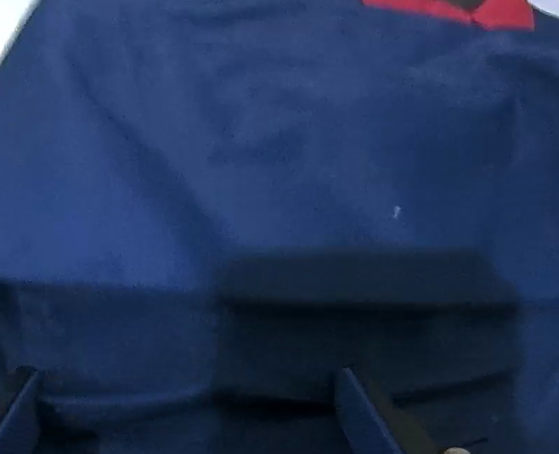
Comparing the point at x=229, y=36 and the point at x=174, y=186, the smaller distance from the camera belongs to the point at x=174, y=186.
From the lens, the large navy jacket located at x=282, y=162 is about 15.6 cm away.
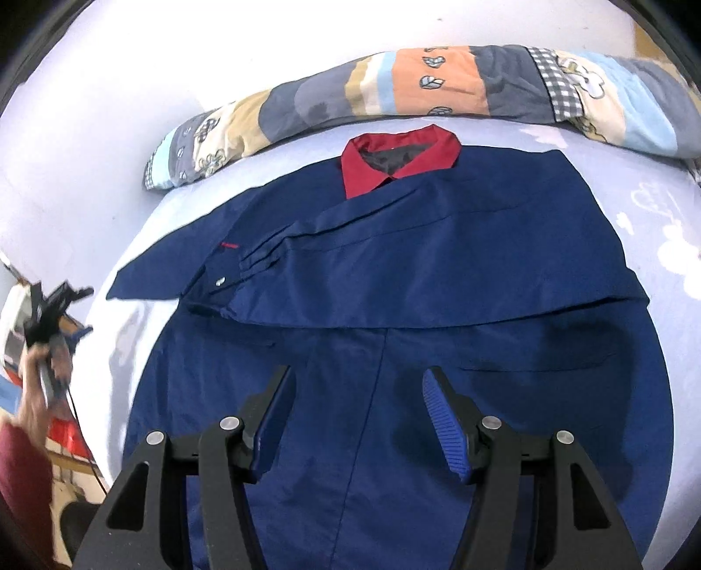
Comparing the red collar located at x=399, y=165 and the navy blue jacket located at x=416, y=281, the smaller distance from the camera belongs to the navy blue jacket.
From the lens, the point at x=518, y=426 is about 13.6 cm away.
